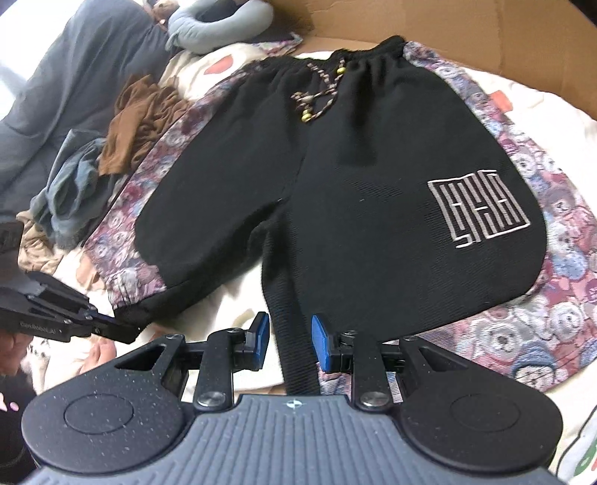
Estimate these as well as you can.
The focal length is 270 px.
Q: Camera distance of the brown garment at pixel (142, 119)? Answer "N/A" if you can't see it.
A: 0.456 m
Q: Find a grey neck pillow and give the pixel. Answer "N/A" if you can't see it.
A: (219, 25)
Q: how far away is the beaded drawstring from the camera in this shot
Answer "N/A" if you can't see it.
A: 0.362 m
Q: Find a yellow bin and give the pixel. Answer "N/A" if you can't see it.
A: N/A
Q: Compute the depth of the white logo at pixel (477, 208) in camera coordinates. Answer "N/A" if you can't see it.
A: 0.214 m
